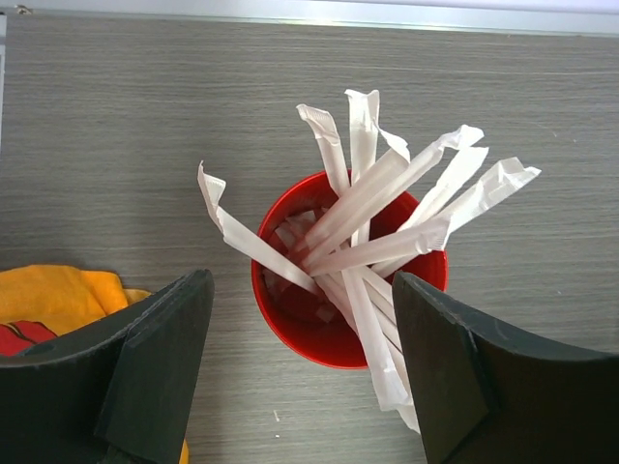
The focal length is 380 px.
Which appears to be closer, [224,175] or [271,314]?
[271,314]

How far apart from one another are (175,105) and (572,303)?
0.427 m

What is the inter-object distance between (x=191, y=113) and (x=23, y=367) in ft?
1.102

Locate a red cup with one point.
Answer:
(329, 333)

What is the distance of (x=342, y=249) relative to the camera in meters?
0.231

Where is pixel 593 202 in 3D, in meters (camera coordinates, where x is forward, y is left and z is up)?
(0.380, -0.286, 0.032)

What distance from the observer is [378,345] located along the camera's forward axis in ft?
0.564

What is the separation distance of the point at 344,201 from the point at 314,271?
0.233 ft

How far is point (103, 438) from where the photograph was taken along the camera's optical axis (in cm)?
7.1

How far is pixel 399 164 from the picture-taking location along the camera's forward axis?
6.22 inches

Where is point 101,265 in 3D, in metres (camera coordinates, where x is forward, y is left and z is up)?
(0.333, 0.185, -0.028)

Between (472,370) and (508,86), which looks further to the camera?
(508,86)

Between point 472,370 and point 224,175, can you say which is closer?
point 472,370

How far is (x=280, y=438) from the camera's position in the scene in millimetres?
335

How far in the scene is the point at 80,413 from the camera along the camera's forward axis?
64mm

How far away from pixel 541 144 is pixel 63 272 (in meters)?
0.451

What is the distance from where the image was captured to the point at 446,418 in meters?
0.095

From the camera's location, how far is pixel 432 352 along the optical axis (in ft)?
0.345
